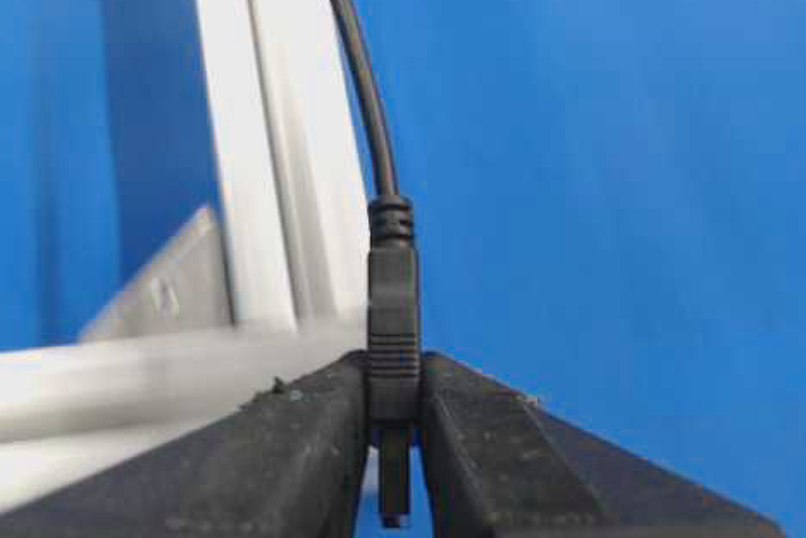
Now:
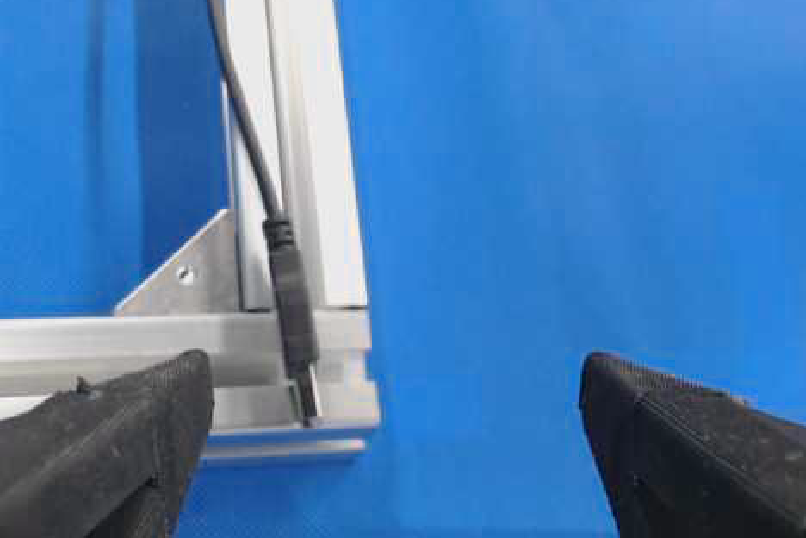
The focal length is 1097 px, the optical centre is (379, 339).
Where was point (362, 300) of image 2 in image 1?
hidden
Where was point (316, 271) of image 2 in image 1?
[323, 287]
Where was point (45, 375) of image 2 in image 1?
out of view
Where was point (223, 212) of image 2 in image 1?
[205, 221]
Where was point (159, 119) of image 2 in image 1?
[134, 123]
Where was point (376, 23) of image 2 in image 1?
[383, 1]
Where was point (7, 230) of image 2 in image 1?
out of view
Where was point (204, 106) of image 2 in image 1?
[186, 105]
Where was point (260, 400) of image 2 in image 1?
hidden
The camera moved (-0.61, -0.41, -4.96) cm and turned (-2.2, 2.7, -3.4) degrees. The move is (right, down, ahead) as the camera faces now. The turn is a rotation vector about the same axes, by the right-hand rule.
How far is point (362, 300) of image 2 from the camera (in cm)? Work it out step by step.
Same point in image 1: hidden, so can't triangulate
Depth by eye ≈ 28.0 cm
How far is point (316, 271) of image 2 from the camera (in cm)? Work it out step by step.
Same point in image 1: (323, 287)
Lens distortion: small
Without the rotation = (323, 287) rotated by (2.2, -2.7, 3.4) degrees = (275, 240)
Disparity in x = 275 − 316 = -41 px
Pixels from centre = 275 − 379 = -104 px
Depth = (focal length × move right − pixels from centre × move ahead) / disparity = (1097 × (-0.61) − (-104) × (-4.96)) / (-41) = (-669.17 − 515.84) / (-41) = -1185.01 / (-41) = 28.9 cm
